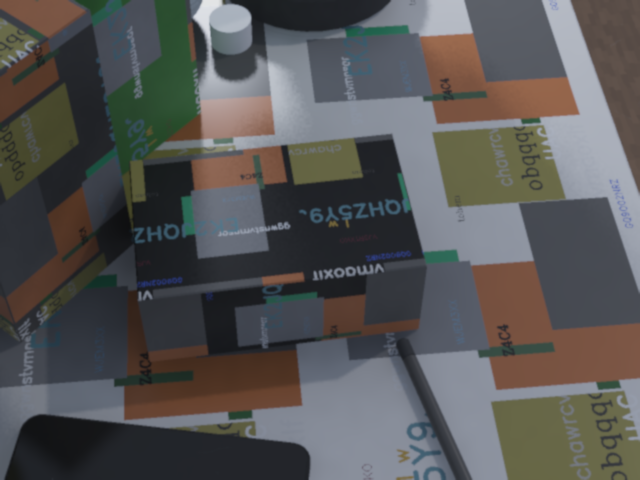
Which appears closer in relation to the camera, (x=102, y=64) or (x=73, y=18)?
(x=73, y=18)

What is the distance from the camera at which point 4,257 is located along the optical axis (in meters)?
0.62

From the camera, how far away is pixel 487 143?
30.51 inches

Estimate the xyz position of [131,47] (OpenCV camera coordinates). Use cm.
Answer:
(-11.4, -11.6, 69.0)

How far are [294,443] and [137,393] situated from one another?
0.318ft

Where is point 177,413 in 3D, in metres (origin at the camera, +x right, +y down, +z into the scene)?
(-0.080, 0.098, 0.644)

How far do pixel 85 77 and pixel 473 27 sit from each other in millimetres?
353

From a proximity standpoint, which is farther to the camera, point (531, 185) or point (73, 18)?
point (531, 185)

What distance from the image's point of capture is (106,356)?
667mm

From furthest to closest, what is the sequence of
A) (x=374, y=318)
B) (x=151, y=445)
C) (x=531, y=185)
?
1. (x=531, y=185)
2. (x=374, y=318)
3. (x=151, y=445)

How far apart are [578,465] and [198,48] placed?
40.5cm

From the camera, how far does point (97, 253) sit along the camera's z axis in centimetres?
69.0

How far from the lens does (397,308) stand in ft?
2.16

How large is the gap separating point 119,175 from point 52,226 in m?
0.05

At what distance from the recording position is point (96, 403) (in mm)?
647

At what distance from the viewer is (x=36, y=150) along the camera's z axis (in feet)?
1.95

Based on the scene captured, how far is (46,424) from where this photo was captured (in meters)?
0.63
